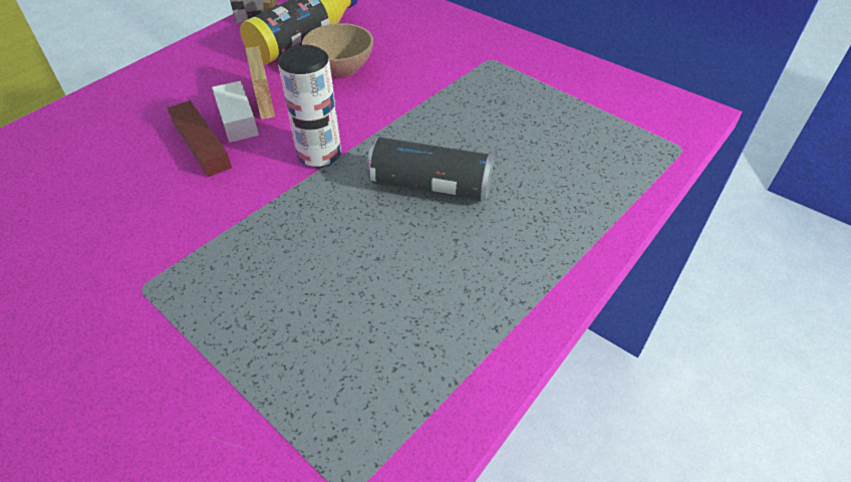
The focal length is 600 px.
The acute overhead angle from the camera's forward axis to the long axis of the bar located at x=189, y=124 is 34 deg.
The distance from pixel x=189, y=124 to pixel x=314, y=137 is 6.9 inches.
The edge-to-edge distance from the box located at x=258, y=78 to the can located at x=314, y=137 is 2.9 inches.
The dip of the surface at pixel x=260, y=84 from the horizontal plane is 89 deg.
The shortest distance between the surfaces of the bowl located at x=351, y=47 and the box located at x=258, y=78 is 2.2 inches.
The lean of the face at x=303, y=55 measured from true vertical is 90 deg.
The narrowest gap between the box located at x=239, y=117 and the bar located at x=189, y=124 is 0.6 inches.
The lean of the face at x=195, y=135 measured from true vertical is 90 deg.
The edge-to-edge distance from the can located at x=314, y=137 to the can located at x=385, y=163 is 2.0 inches.
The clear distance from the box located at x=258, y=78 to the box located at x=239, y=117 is 0.4 inches.
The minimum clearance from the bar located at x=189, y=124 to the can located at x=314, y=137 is 3.0 inches.
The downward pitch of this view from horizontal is 48 deg.
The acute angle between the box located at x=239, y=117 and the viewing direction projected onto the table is 23 deg.
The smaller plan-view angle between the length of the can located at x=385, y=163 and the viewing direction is 76 deg.
